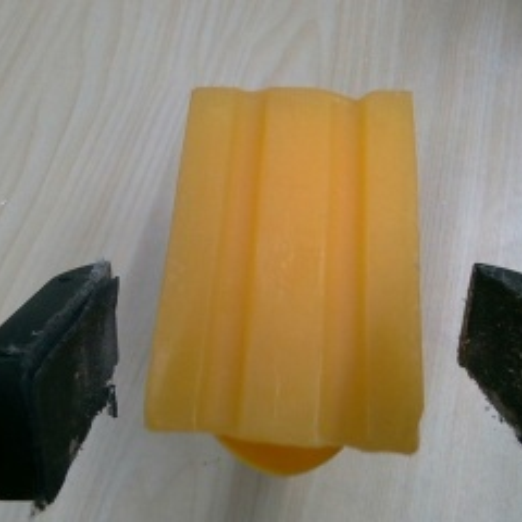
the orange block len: 0.117 metres
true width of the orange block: 0.069 metres
